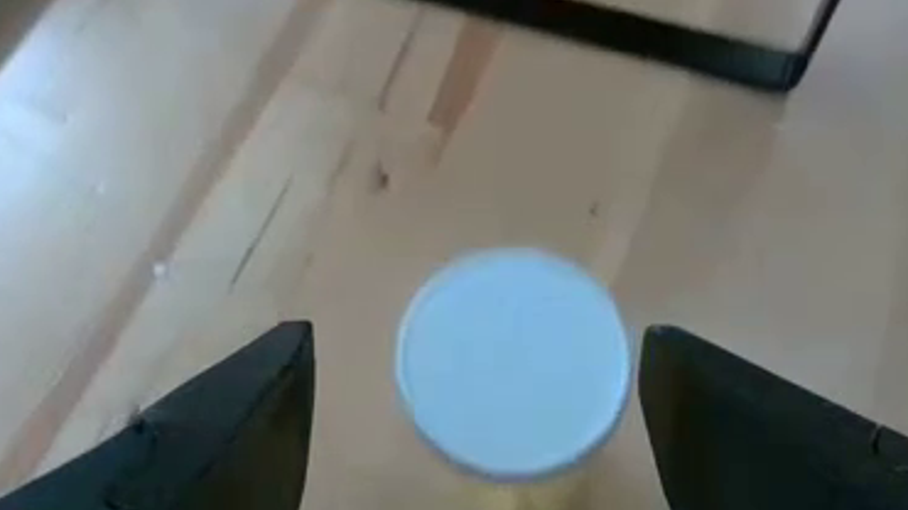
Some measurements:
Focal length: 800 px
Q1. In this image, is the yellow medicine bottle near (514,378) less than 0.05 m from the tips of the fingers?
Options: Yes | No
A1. Yes

